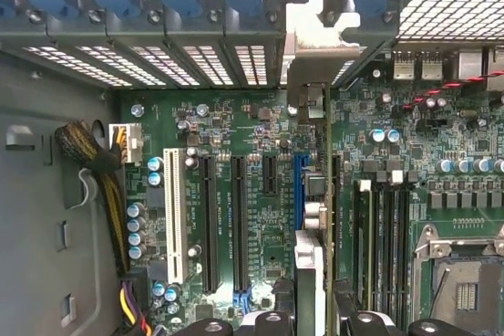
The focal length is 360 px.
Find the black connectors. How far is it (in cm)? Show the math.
Pixel: (239, 223)
Edge pixels: (237, 155), (241, 293)
Span in the image = sqrt((241 - 237)^2 + (293 - 155)^2) = 138 px
Real span: about 9.1 cm
Distance = focal length * real span / span in the image = 360 * 9.1 / 138 = 23.7 cm
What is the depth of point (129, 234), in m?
0.234
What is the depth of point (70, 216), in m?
0.186
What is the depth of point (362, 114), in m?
0.238
